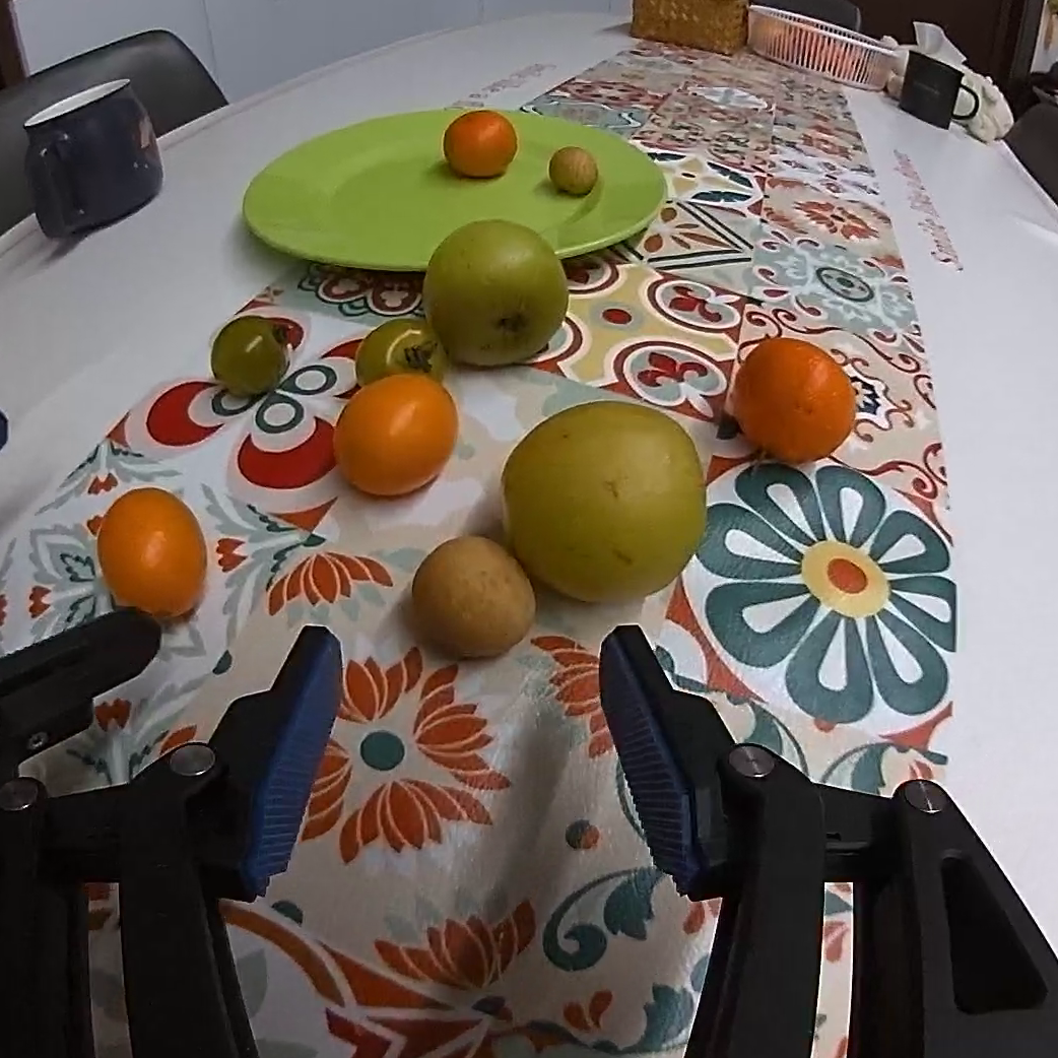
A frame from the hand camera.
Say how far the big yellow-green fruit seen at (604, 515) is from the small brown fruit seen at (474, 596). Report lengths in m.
About 0.033 m.
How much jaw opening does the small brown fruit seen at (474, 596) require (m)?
The small brown fruit seen at (474, 596): about 0.028 m.
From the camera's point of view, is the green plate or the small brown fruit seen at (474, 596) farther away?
Looks like the green plate.
